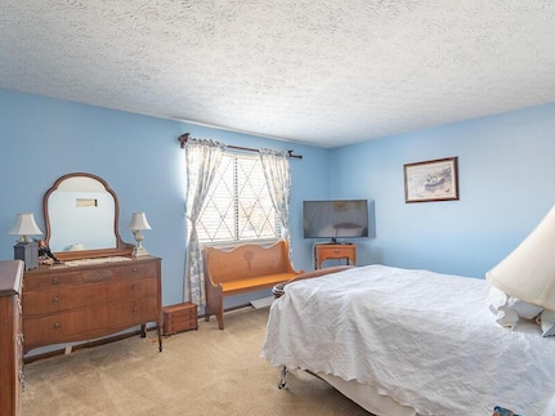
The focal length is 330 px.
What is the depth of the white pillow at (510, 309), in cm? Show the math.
Opposite edges: (487, 292), (538, 316)
Real span ≈ 28.0 cm
Apparent span = √((538 - 487)² + (316 - 292)²) = 56 px
Depth = focal length × real span / apparent span = 330 × 28.0 / 56 = 165.0 cm
